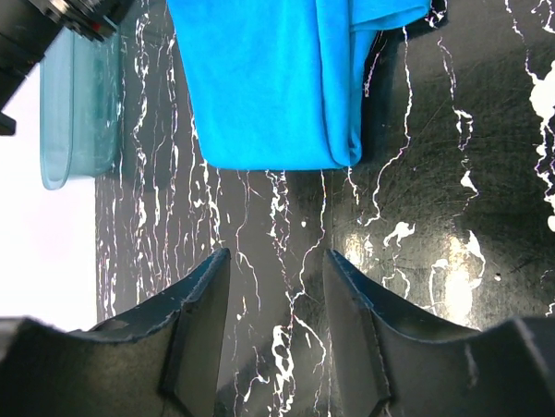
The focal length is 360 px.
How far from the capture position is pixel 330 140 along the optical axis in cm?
22.1

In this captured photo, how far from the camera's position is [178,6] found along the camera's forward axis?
285 millimetres

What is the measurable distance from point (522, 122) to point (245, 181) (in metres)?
0.22

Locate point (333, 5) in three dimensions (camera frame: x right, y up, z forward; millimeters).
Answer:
(32, 116, 206)

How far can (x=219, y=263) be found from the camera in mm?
126

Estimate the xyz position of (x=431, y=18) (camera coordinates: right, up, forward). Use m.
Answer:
(0.087, 0.107, 0.202)

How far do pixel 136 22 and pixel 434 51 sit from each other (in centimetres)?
48.3

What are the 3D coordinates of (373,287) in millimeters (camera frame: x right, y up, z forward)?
(27, -22, 102)

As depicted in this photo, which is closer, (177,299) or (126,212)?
(177,299)

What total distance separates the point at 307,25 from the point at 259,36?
0.140ft

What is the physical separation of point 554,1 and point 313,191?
0.549 ft

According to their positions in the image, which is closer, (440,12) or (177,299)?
(177,299)

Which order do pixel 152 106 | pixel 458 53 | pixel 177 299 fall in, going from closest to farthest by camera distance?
pixel 177 299 < pixel 458 53 < pixel 152 106

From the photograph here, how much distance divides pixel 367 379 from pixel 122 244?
1.885 ft

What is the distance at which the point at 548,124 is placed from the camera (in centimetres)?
16.2

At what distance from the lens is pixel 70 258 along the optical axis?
715 millimetres

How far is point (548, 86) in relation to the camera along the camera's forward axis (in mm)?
162

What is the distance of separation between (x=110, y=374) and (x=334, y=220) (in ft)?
0.71

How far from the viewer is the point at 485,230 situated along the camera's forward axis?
7.17 inches

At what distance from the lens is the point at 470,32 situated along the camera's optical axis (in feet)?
0.61

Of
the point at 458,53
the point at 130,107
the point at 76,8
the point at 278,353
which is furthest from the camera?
the point at 130,107

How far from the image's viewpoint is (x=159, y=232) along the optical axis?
476 mm

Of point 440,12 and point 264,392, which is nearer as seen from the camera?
point 440,12
